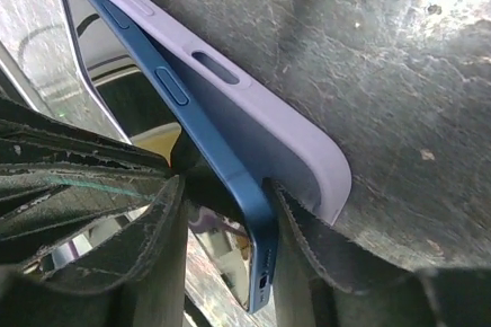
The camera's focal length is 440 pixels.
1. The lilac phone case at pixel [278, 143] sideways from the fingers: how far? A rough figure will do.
right 13 millimetres
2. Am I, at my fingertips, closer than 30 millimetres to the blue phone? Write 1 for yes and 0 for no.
0
